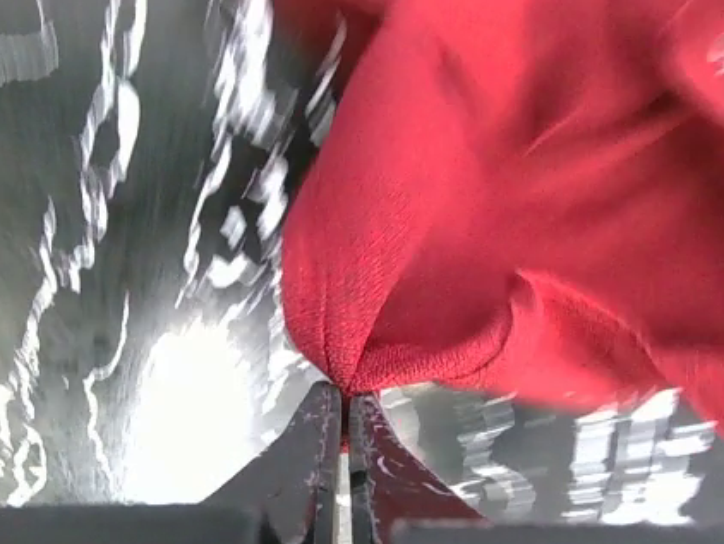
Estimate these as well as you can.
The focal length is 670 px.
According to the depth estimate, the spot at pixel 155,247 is 29.5cm from the camera.
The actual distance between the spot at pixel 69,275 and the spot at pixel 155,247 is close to 3.7cm.
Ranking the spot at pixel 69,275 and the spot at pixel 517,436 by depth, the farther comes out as the spot at pixel 517,436.
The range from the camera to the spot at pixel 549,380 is 34.9cm.
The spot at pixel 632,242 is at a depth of 35.1cm.
